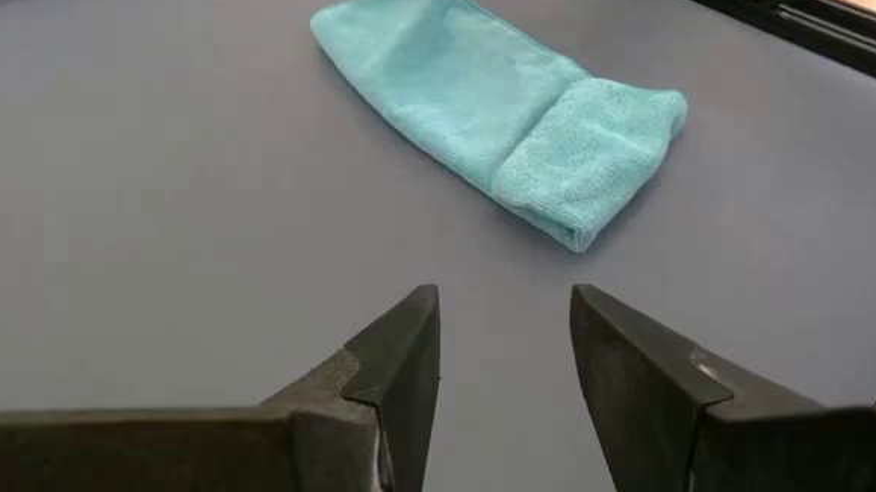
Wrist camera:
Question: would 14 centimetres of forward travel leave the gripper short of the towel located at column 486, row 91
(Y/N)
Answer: Y

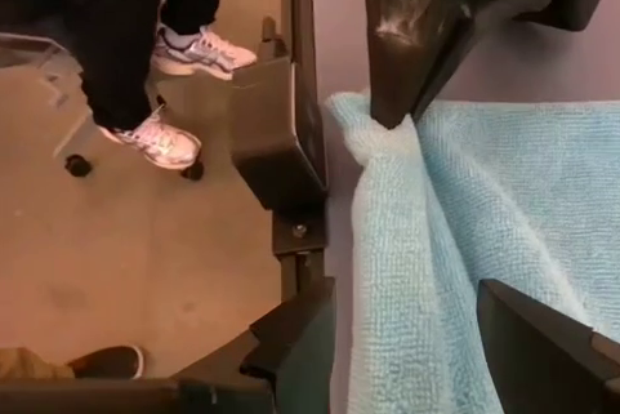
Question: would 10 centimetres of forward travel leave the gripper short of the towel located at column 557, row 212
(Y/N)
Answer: N

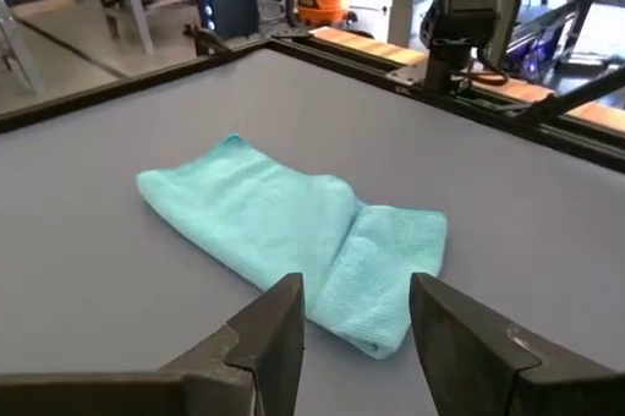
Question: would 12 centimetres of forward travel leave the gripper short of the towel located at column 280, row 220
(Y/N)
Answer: Y

